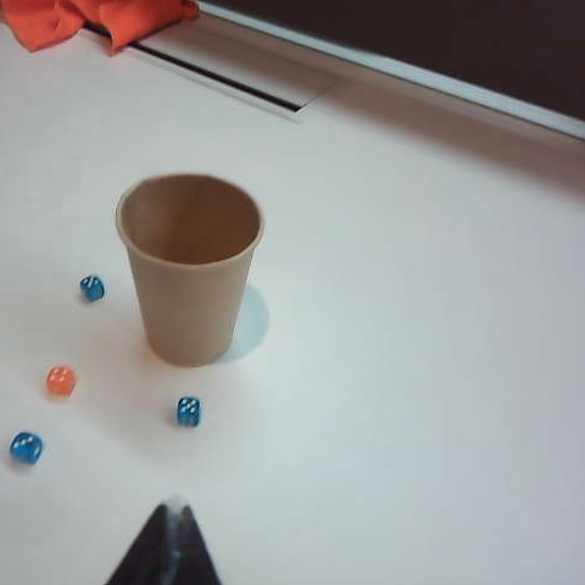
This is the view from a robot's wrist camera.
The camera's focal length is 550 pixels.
What direction, left or right, puts the gripper in line with the small orange die?

left

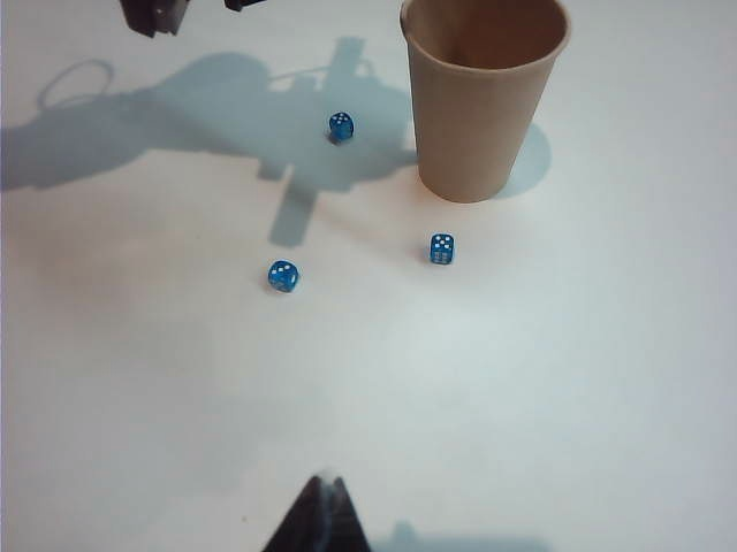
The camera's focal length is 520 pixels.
What direction, left or right, puts the gripper in line with the tan paper cup?

right

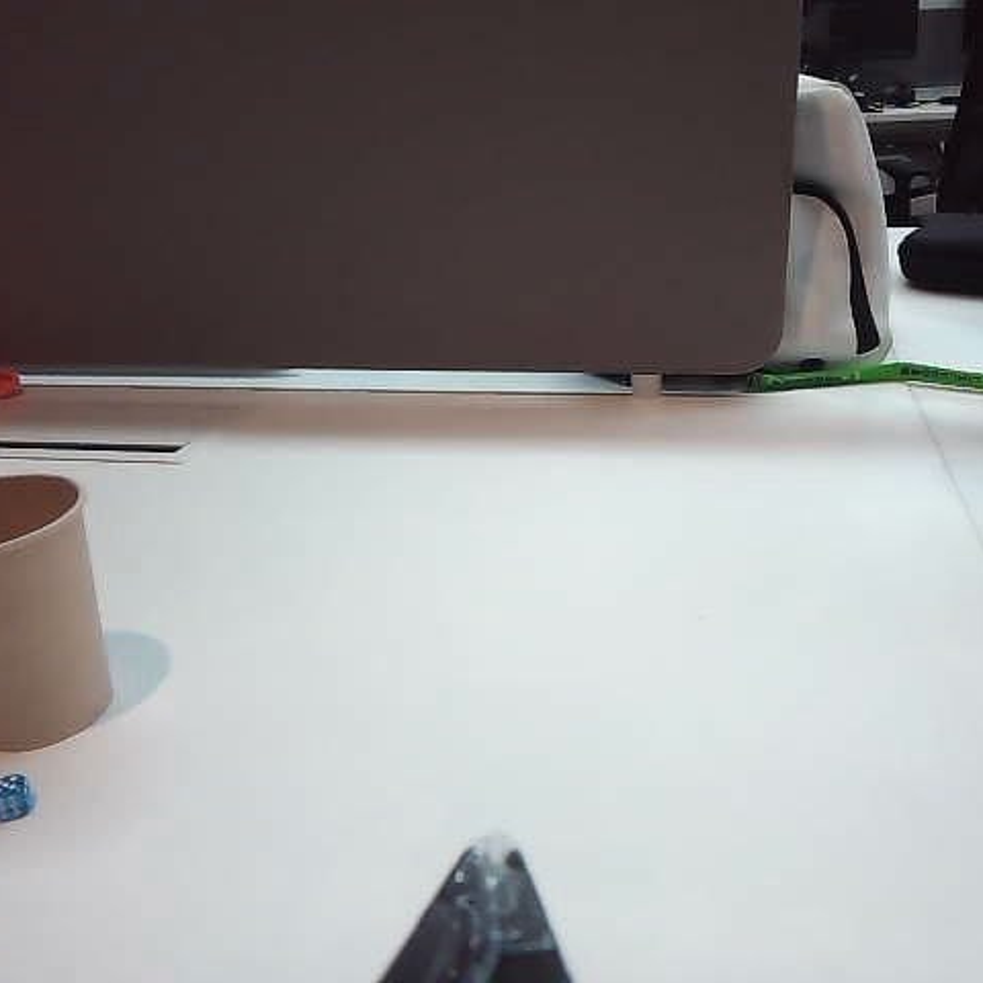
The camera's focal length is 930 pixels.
What direction, left or right, puts the gripper in line with the tan paper cup at (9, 625)?

left

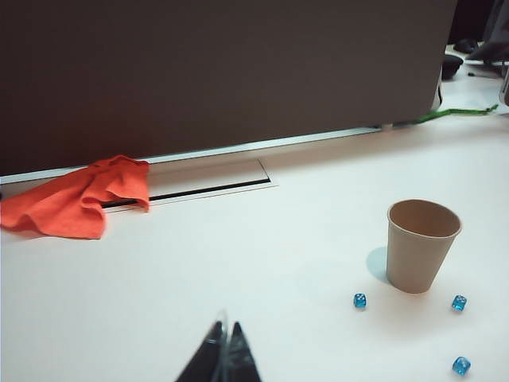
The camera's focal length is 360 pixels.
What direction, left or right, puts the gripper in line with the tan paper cup?

right

